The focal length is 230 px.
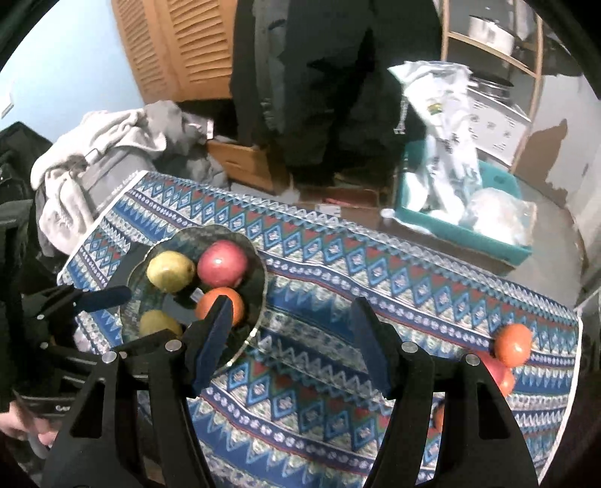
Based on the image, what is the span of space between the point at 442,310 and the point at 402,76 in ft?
1.28

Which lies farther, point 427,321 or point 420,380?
point 427,321

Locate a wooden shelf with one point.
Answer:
(538,91)

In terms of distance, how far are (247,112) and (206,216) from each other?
336 mm

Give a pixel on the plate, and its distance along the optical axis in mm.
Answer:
(259,285), 278 mm

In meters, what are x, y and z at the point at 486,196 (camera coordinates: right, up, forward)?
(0.409, 0.096, 0.349)

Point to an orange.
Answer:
(513,344)

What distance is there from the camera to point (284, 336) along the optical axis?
0.26 meters

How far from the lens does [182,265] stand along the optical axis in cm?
31.0

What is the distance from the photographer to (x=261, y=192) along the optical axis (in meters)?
0.96

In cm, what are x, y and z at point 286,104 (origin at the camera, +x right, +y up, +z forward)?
(-0.9, 30.2, 44.2)

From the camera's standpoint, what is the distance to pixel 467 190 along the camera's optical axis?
377mm

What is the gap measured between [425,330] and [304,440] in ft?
0.68

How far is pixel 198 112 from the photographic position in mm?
839

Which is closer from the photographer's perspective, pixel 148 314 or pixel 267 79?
pixel 148 314

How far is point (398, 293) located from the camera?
11.30 inches

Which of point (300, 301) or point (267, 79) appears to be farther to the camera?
point (267, 79)

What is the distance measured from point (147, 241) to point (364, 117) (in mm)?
560

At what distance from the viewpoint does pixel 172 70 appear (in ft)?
2.04

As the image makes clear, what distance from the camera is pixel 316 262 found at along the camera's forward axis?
1.030ft
